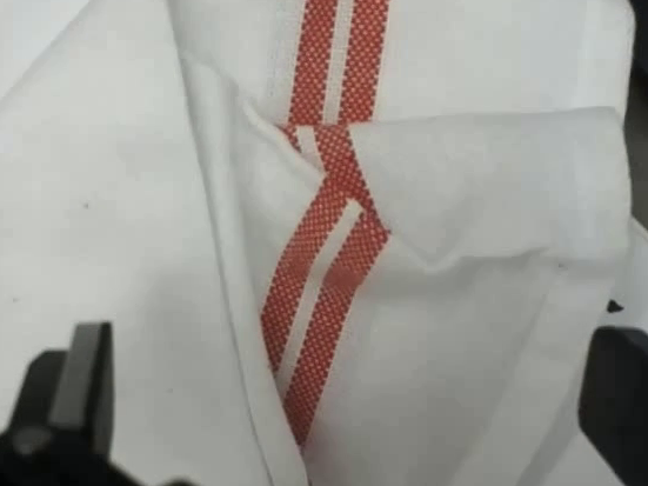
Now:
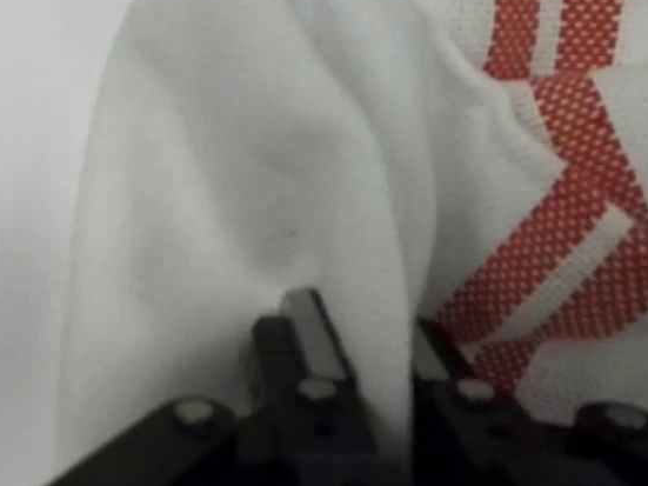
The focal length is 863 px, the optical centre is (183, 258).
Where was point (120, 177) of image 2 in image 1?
[37, 242]
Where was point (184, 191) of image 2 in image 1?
[72, 263]
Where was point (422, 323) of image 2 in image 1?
moved
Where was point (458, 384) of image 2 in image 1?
on the gripper
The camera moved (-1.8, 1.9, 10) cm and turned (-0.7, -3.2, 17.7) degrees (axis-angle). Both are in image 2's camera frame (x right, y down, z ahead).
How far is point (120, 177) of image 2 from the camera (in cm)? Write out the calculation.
In image 1: (37, 242)
Lens distortion: small
Without the rotation = (37, 242) rotated by (0.7, 3.2, -17.7) degrees = (86, 269)
Parallax in y = 269 - 177 = 92 px
Pixels from centre = 269 - 258 = 11 px
Depth = (focal length * move down - pixels from centre * move ahead) / parallax = (863 * 1.9 - 11 * 10) / 92 = (1639.7 - 110) / 92 = 1529.7 / 92 = 16.6 cm
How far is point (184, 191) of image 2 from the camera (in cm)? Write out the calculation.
In image 1: (72, 263)
Lens distortion: small
Without the rotation = (72, 263) rotated by (0.7, 3.2, -17.7) degrees = (125, 279)
Parallax in y = 279 - 191 = 88 px
Pixels from centre = 279 - 258 = 21 px
Depth = (focal length * move down - pixels from centre * move ahead) / parallax = (863 * 1.9 - 21 * 10) / 88 = (1639.7 - 210) / 88 = 1429.7 / 88 = 16.2 cm
